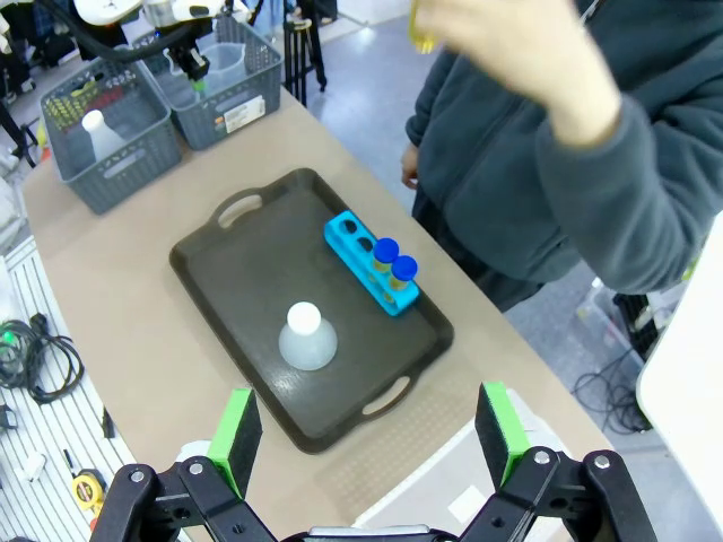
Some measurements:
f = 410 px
Tell me how far into the scene the spot at (652, 97) sits, measured from the camera. 33.4 centimeters.
Depth reading at the spot at (436, 524)? 51.3 centimeters.
Estimate the distance between the camera and the spot at (661, 209). 29.3 centimeters.
